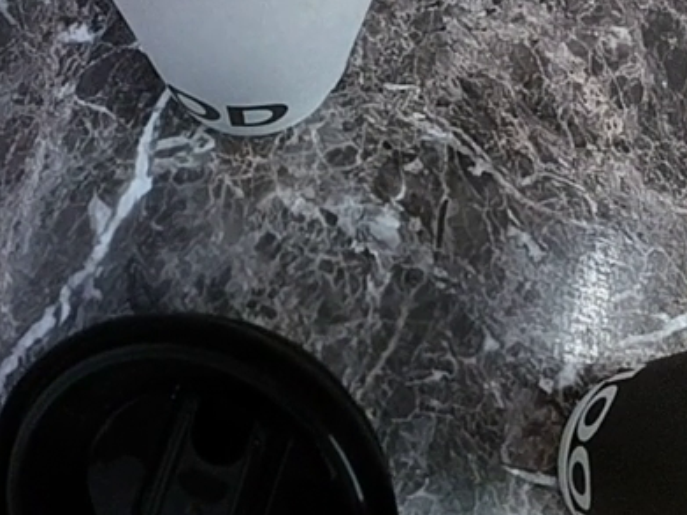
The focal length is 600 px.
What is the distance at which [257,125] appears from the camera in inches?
7.36

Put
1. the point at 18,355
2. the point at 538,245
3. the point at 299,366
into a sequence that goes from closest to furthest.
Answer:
the point at 299,366 → the point at 18,355 → the point at 538,245

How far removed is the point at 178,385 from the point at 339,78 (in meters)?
0.132

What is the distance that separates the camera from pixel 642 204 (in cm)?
21.0

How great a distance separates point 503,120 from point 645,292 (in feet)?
0.269

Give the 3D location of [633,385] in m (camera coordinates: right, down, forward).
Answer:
(0.083, 0.036, 0.155)

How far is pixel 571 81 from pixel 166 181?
0.156 meters

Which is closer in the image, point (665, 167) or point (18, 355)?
point (18, 355)

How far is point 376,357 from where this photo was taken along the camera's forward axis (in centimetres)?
19.0

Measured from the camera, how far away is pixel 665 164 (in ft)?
0.705

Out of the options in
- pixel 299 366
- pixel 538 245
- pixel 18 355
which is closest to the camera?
pixel 299 366

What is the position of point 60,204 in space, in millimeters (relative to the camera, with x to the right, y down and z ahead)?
(-97, -19, 191)

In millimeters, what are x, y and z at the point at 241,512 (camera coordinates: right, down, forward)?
(-22, 55, 121)

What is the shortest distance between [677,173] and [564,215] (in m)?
0.058

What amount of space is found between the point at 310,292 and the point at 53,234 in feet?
0.294

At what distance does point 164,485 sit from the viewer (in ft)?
0.399

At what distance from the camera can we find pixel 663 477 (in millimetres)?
115

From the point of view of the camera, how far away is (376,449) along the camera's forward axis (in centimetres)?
10.6

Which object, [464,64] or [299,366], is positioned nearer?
[299,366]

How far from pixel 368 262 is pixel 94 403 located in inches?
4.06

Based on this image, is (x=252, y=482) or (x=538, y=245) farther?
(x=538, y=245)

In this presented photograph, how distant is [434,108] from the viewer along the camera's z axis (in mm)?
210

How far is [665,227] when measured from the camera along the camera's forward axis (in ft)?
0.686
